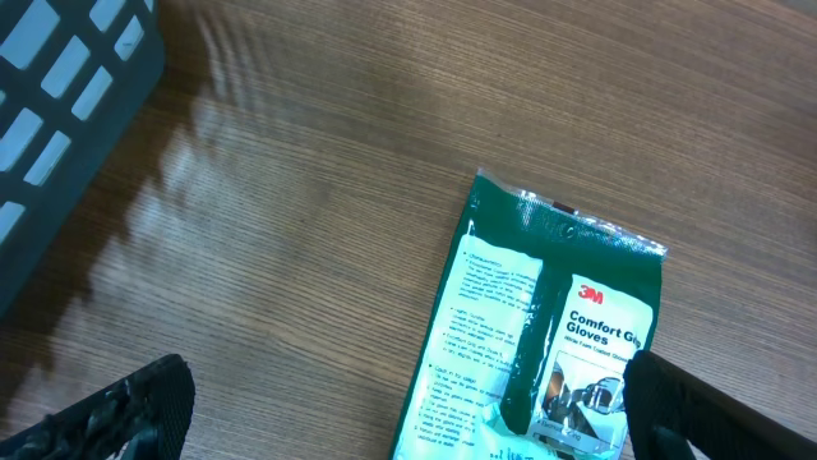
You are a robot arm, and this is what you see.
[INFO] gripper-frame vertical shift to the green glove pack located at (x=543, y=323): 8.1 centimeters down
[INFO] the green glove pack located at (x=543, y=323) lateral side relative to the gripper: right
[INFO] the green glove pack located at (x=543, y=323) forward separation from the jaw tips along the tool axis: 12.0 centimeters
